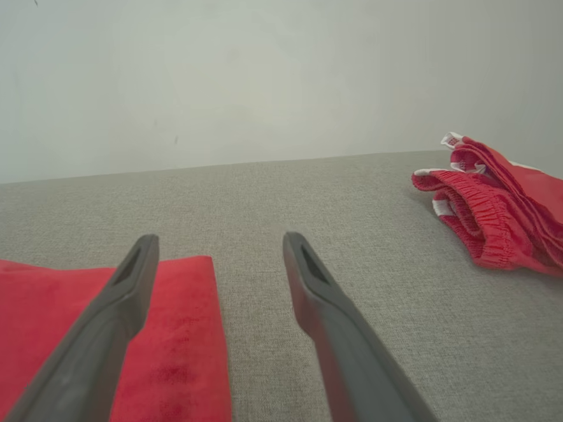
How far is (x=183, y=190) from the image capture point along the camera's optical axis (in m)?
0.364

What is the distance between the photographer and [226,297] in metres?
0.216

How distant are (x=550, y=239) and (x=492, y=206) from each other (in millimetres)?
41

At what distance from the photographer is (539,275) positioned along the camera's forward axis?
24.7 cm

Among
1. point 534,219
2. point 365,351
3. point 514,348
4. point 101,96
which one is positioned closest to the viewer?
point 365,351

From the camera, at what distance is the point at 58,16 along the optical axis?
472 mm

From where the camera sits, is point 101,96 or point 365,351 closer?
point 365,351

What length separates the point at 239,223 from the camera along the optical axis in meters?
0.297

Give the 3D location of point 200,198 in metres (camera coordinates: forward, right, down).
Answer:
(0.346, -0.091, -0.015)

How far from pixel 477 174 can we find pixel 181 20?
478mm

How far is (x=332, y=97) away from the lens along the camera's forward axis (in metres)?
0.593

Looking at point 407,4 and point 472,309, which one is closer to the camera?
point 472,309

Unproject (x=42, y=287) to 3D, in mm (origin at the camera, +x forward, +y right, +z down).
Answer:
(169, -146, 46)

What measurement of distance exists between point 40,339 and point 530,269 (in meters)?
0.334

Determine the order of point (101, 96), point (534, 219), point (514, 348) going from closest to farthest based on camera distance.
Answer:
point (514, 348), point (534, 219), point (101, 96)

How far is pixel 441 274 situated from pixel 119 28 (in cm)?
57.1

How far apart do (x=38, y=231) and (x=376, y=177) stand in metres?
0.375

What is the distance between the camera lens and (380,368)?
6.4cm

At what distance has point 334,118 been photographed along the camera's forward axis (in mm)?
611

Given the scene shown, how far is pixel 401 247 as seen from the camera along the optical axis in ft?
0.888

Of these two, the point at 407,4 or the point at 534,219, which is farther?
the point at 407,4

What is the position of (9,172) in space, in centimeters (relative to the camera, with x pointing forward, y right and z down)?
(56.6, -55.4, -8.4)

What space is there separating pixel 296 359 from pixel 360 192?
21.5cm
